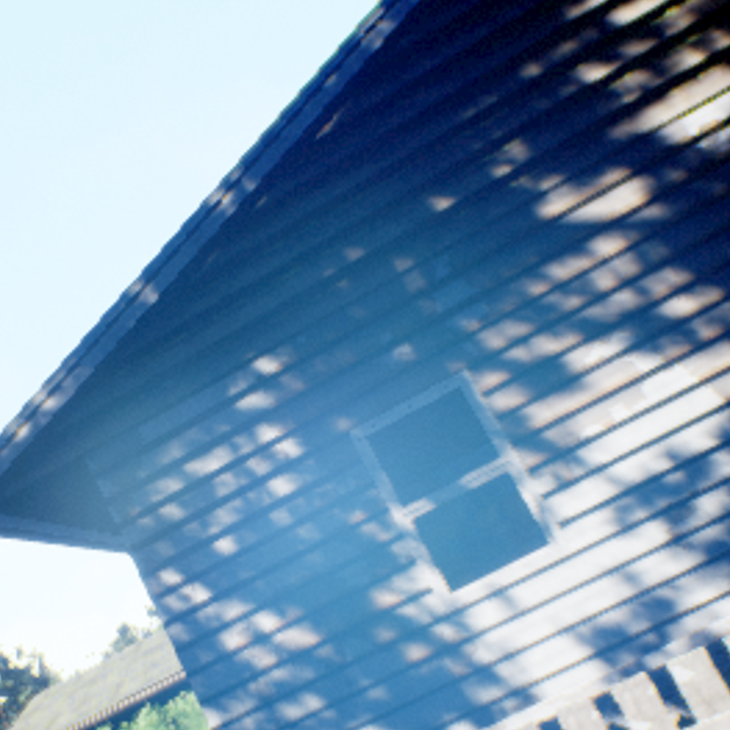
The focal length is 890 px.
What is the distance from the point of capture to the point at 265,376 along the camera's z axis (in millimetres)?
7426

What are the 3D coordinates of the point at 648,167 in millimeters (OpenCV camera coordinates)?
(2065, -1430, 7577)

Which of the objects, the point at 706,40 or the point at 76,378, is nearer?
the point at 76,378

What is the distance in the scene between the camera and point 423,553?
6993 millimetres

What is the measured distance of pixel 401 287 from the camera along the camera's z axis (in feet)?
24.7

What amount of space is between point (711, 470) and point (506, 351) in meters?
1.70

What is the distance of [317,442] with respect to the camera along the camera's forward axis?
7246 millimetres

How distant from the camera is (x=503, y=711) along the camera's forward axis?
6614mm

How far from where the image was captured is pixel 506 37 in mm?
7962

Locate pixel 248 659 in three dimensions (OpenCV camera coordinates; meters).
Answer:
(-0.94, 2.37, 6.85)

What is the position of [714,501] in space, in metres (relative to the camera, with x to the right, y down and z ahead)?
(2.46, 1.04, 6.90)

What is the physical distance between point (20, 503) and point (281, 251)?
3.24 m

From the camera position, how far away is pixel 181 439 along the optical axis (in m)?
7.35

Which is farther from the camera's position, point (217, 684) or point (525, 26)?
point (525, 26)

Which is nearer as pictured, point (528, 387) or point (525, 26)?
point (528, 387)

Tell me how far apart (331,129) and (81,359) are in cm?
287

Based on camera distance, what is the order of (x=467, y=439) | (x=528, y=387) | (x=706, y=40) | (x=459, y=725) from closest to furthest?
1. (x=459, y=725)
2. (x=528, y=387)
3. (x=706, y=40)
4. (x=467, y=439)

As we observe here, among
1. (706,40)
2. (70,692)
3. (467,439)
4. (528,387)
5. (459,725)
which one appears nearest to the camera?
(459,725)

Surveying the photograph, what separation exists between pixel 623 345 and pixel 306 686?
11.7ft

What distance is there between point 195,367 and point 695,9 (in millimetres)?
4725

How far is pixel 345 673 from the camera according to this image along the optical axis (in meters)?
6.76

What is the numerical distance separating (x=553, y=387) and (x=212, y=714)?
371 cm

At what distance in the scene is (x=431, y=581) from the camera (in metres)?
6.88
